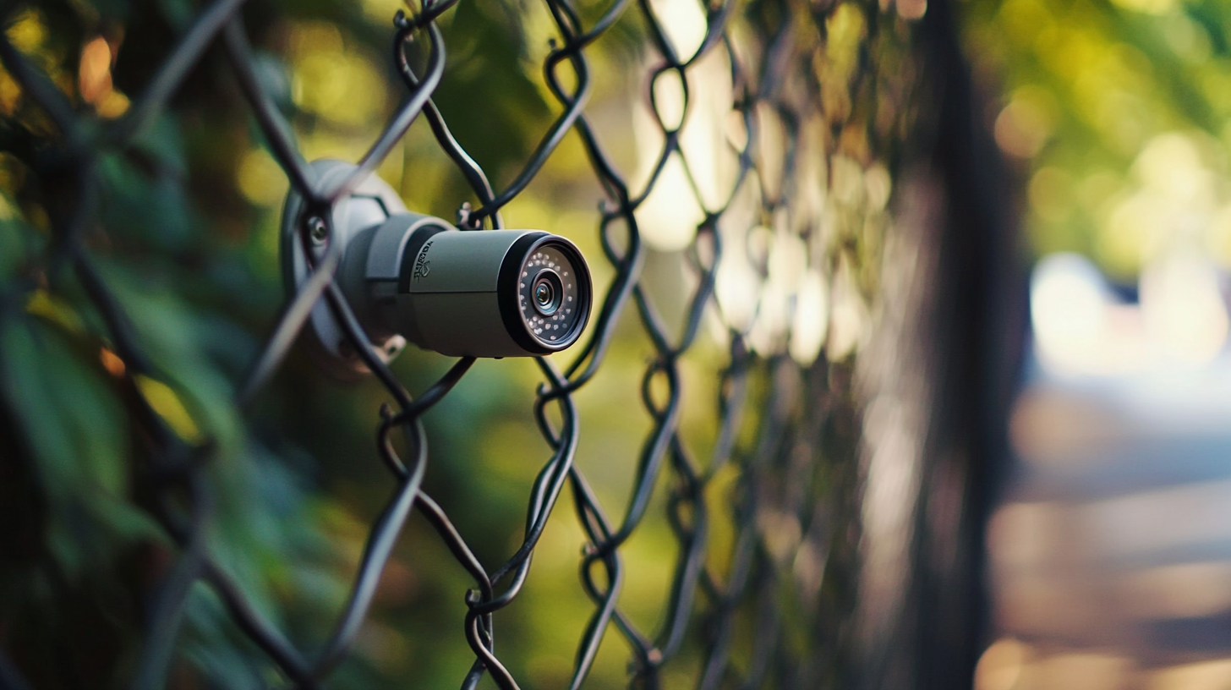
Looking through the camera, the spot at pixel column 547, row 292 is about 0.510 m away.
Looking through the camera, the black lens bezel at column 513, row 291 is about 0.475 m away.
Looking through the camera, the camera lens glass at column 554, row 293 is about 0.512 m away.
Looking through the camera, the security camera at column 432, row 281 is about 0.490 m away.
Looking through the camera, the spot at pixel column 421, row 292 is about 0.490 m away.
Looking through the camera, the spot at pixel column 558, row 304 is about 0.512 m away.
